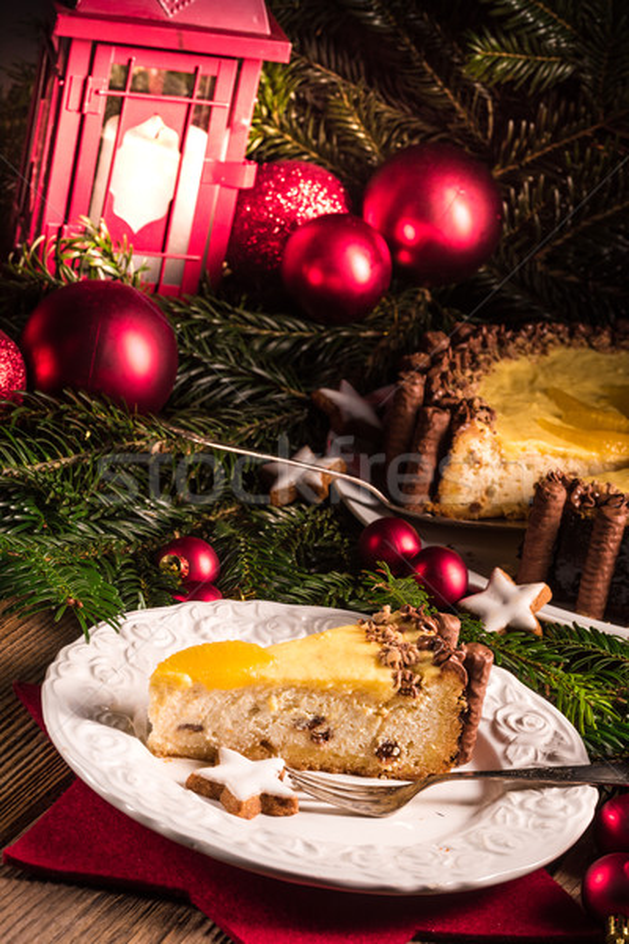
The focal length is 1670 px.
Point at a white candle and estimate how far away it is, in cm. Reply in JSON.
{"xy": [151, 180], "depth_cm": 88.9}
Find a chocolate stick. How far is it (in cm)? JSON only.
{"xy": [474, 694], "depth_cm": 63.3}
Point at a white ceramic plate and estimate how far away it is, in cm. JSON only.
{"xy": [316, 831], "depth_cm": 58.6}
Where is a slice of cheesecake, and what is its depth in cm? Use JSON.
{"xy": [327, 699], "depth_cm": 63.4}
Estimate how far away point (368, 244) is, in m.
0.898
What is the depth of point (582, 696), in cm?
65.4
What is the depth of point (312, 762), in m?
0.639
